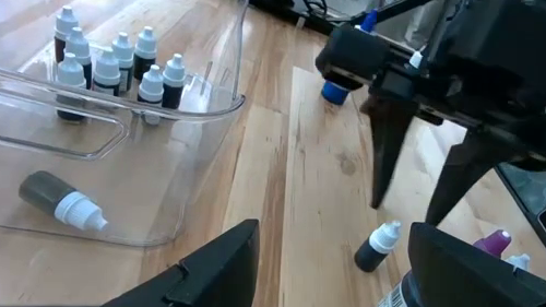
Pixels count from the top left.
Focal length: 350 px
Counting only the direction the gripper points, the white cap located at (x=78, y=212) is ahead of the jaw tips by 3.0 in.
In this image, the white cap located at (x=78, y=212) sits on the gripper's left.
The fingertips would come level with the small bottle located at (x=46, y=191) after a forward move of 3.2 in.
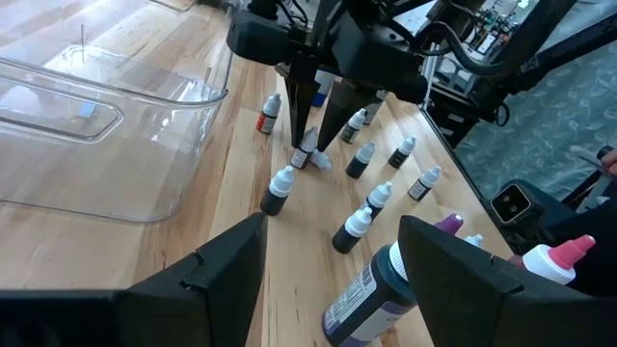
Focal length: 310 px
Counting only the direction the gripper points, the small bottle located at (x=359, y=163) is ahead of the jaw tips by 9.5 in.
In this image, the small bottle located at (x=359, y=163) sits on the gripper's right.
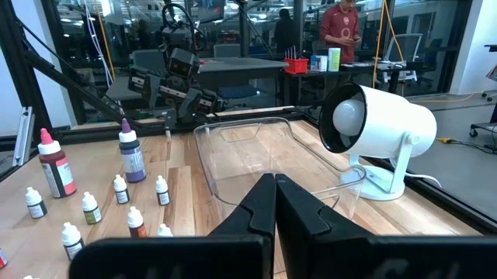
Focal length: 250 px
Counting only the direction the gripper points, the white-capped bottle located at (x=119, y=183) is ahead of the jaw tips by 10.0 in.
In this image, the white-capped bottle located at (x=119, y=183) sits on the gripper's left.
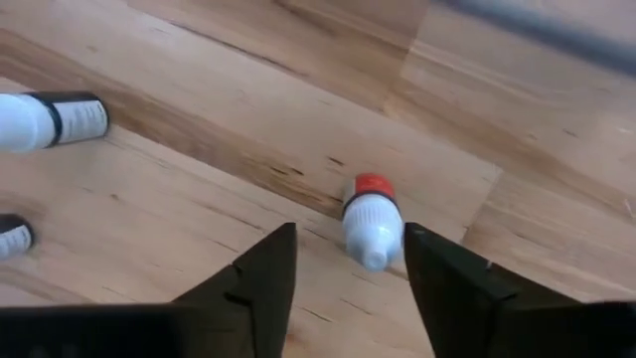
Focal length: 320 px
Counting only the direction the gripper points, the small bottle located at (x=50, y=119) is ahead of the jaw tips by 0.2 in.
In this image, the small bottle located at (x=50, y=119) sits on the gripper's left.
